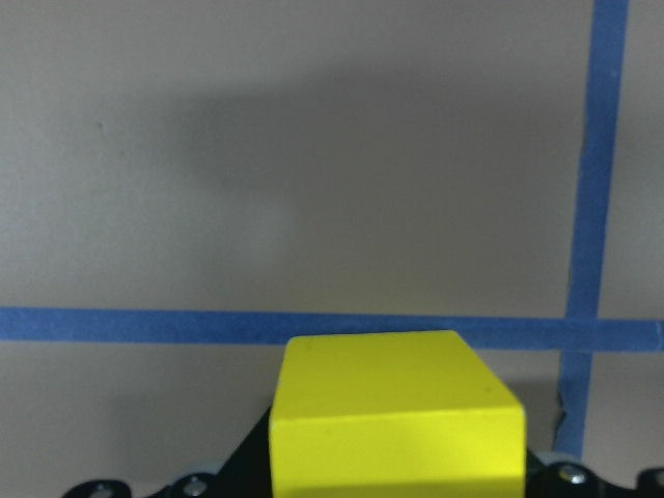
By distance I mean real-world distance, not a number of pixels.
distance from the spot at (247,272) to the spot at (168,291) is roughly 2.6 centimeters
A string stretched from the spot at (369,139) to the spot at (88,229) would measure 9.3 centimeters.
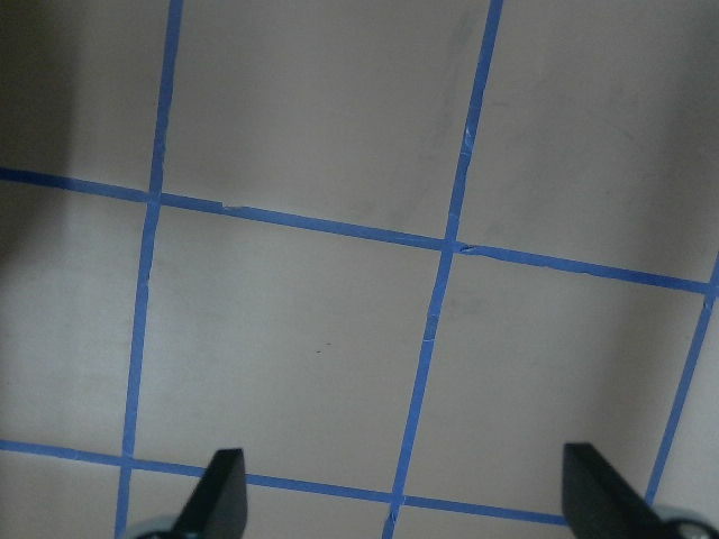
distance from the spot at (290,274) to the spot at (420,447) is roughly 20.1 centimeters
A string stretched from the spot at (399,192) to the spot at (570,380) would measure 23.2 centimeters.
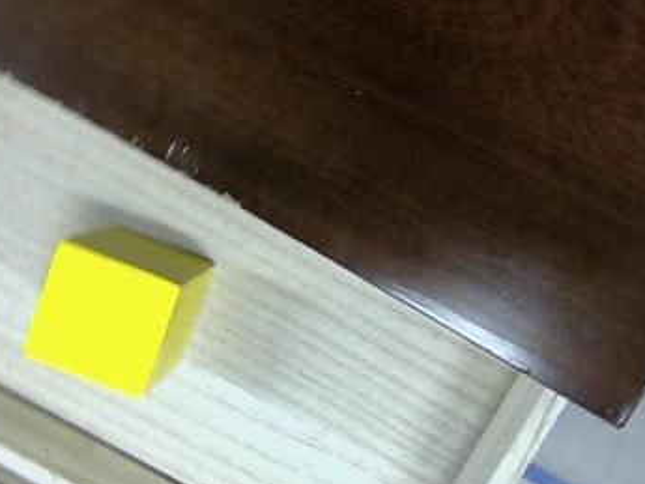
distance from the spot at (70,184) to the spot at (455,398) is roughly 20.0 centimeters
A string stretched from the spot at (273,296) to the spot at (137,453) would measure 9.9 centimeters.
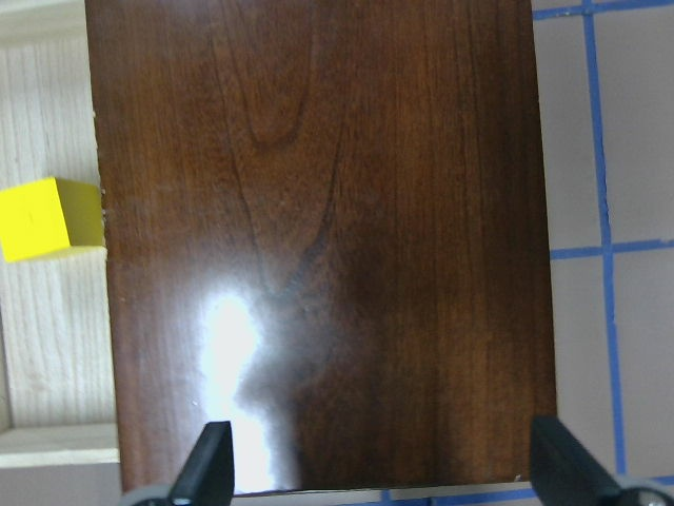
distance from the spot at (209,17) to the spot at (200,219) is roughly 8.5 centimeters
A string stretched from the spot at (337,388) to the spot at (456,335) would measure 5.4 centimeters.
